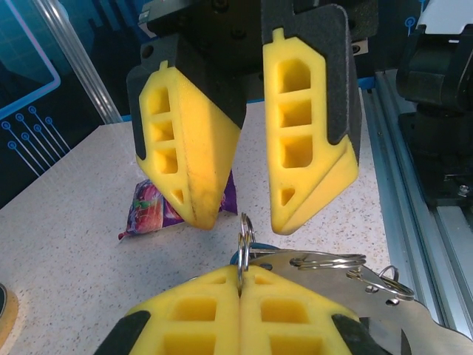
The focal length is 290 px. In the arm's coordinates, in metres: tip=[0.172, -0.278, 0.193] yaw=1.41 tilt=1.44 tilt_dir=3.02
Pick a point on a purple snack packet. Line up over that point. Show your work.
Purple snack packet: pixel (148, 211)
Where the gripper would land: (240, 282)
Offset right in the image ≈ -0.170 m
Offset up in the image ≈ 0.238 m
Image right, in the arm's axes = (cos(yaw), sin(yaw)) = (cos(1.41), sin(1.41)) = (0.160, 0.987)
Image up, in the arm's axes = (-sin(yaw), cos(yaw)) = (-0.987, 0.160)
Move = offset right · image right + offset up · image up = -0.170 · (0.160, 0.987) + 0.238 · (-0.987, 0.160) = (-0.262, -0.130) m
New position = tip + move = (0.172, -0.278) + (-0.262, -0.130) = (-0.090, -0.408) m
Distance to move = √((-0.262)² + (-0.130)²) = 0.292 m
Already lined up (within 0.02 m)? 0.292 ≥ 0.02, so no
